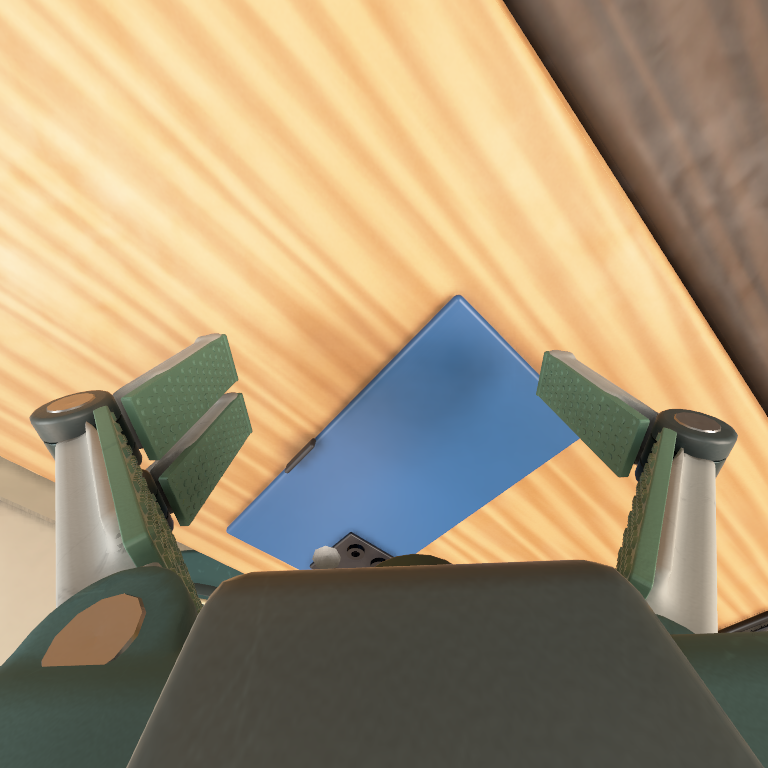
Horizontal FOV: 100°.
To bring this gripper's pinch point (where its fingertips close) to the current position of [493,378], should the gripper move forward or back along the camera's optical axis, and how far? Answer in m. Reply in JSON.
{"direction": "forward", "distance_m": 0.041}

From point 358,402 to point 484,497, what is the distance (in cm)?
13.7

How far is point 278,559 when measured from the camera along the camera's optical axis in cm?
31.0

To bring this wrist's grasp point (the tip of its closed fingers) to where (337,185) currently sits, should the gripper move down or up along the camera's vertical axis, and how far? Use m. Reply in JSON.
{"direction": "up", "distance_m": 0.105}

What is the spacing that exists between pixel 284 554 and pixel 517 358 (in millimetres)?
265

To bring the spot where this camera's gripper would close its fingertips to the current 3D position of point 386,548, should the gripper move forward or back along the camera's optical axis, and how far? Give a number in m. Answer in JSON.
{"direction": "forward", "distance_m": 0.117}

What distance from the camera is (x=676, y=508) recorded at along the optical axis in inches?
3.00

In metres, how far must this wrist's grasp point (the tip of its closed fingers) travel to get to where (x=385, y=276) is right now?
0.065

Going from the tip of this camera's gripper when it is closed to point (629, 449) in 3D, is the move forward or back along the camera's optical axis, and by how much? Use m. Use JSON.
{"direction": "back", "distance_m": 0.061}

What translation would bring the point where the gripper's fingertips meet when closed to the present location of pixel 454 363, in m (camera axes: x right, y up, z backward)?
(0.044, 0.011, -0.035)

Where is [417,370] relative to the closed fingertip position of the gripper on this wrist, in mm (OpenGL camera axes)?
(19, 7, -37)

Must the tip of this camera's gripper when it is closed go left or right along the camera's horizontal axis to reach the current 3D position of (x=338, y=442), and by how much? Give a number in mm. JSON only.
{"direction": "left", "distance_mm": 37}

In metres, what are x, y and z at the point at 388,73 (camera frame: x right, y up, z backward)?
(0.002, 0.148, -0.152)

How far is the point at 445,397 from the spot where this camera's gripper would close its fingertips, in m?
0.063

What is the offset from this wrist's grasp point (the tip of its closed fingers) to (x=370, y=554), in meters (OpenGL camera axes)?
(-0.015, -0.158, -0.114)

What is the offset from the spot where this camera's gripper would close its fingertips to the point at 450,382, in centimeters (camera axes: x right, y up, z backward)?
(4.2, -0.1, -4.2)

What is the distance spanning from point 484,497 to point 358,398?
0.139 metres

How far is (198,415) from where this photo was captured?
0.137 meters

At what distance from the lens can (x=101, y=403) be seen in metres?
0.099

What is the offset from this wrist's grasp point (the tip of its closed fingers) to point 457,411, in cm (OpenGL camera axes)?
(4.9, -2.2, -5.2)
